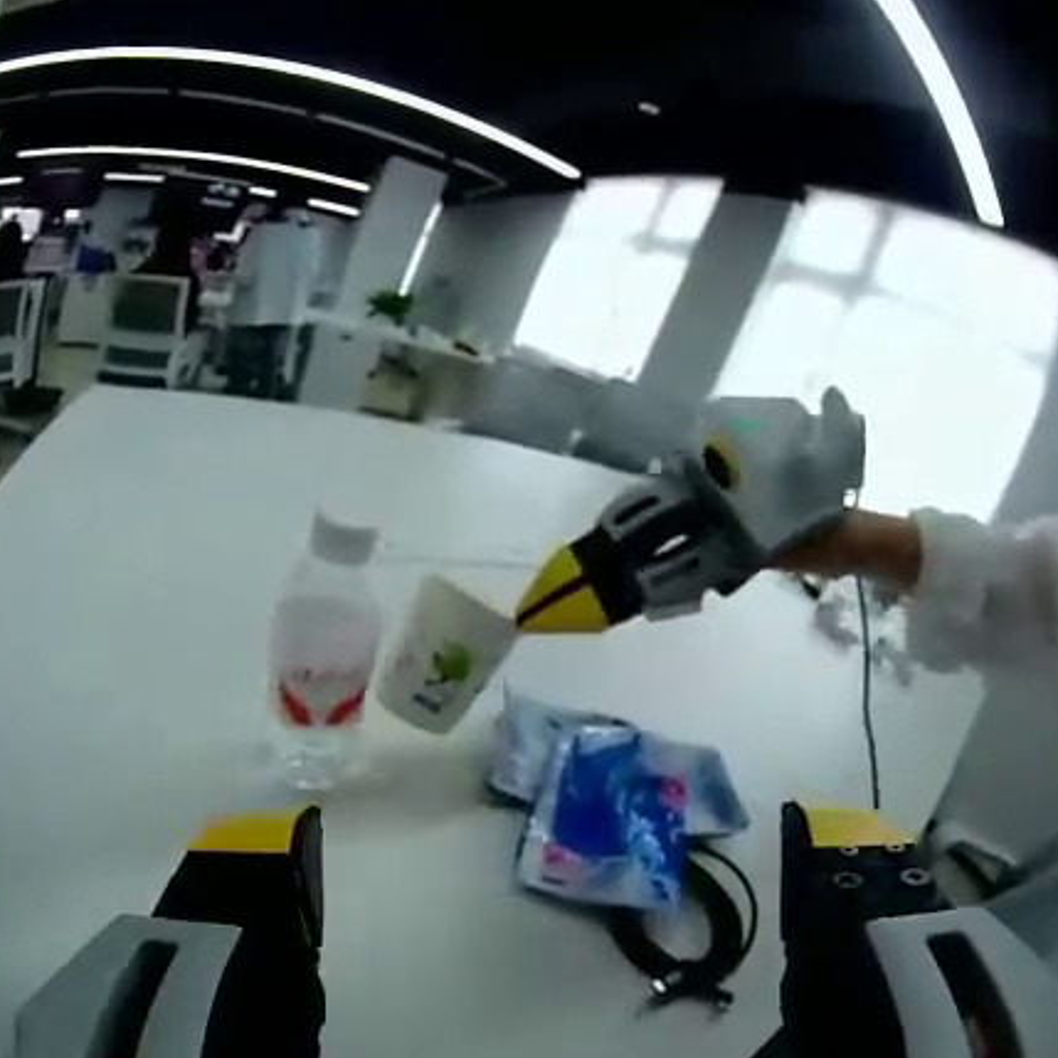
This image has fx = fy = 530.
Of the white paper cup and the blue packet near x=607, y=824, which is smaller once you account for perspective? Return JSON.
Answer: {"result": "white paper cup"}
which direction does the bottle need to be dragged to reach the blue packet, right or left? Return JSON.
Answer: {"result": "right"}
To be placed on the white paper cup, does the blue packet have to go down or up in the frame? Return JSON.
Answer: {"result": "up"}
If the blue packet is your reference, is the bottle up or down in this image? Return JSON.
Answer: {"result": "up"}
